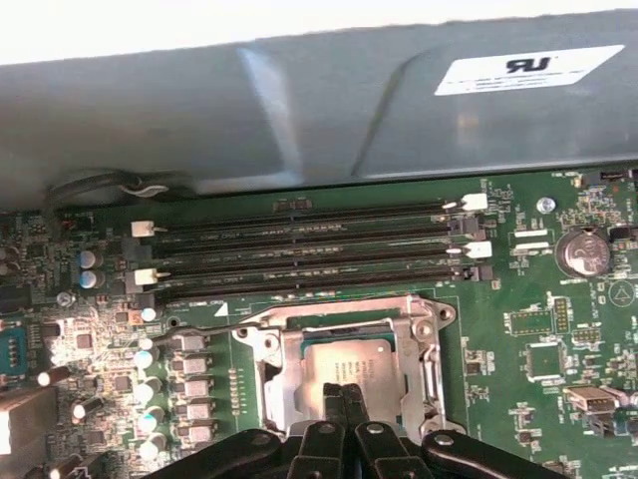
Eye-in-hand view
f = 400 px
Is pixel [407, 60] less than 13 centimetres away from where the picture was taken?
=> yes
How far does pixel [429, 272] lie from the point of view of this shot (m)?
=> approx. 0.180 metres
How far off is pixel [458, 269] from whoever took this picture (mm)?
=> approx. 176 millimetres
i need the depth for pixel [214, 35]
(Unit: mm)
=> approx. 61 millimetres
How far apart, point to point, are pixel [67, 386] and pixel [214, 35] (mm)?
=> approx. 187 millimetres
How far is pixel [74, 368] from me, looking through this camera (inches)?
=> approx. 7.2 inches
